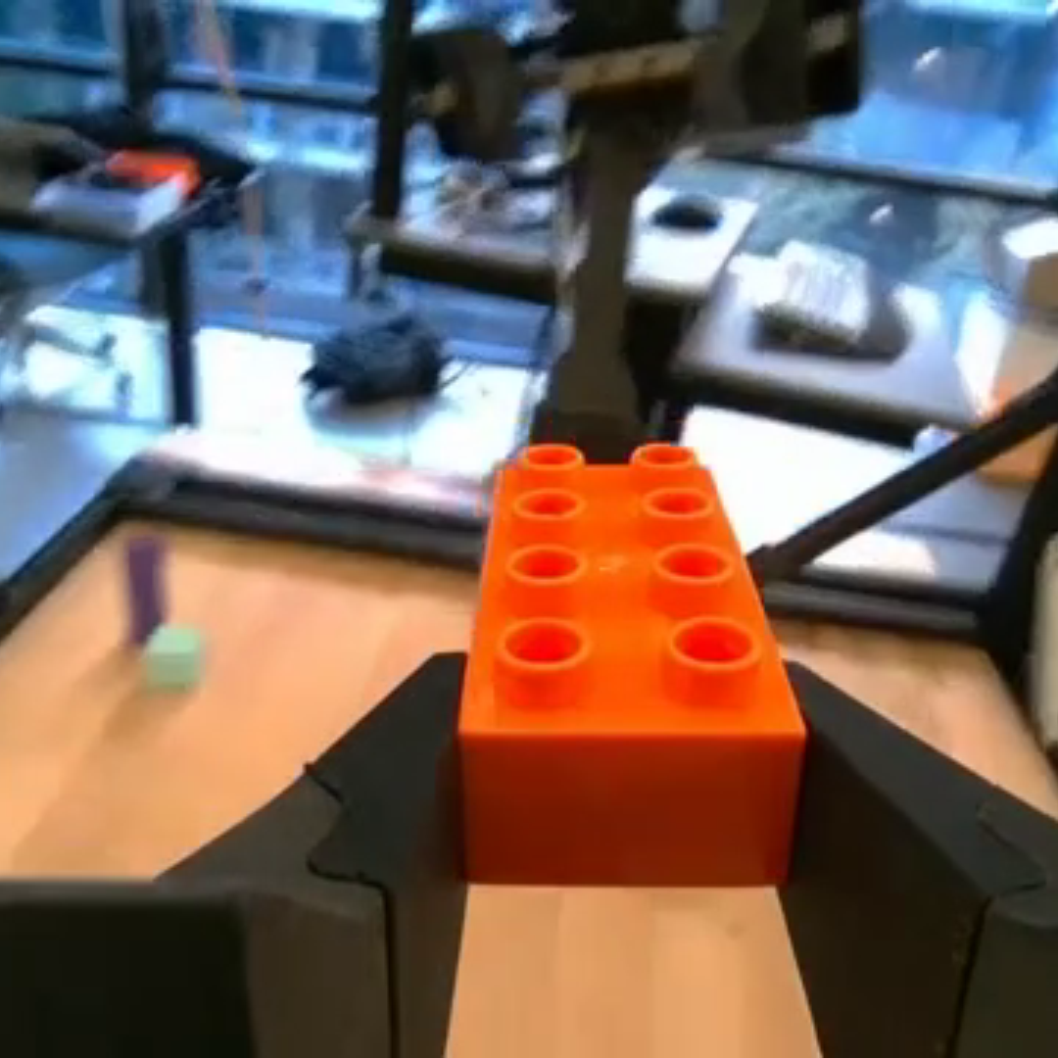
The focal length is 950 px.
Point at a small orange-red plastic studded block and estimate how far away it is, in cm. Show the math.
Position in the image: (630, 724)
Edges: (468, 664), (780, 664)
Span in the image = 780 - 468 = 312 px
Physical span: about 3.1 cm
Depth = focal length * physical span / span in the image = 950 * 3.1 / 312 = 9.4 cm
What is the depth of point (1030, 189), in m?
3.257
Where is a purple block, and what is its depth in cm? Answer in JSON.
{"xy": [148, 548], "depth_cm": 62.1}
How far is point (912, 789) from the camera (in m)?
0.071
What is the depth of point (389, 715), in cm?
8.7
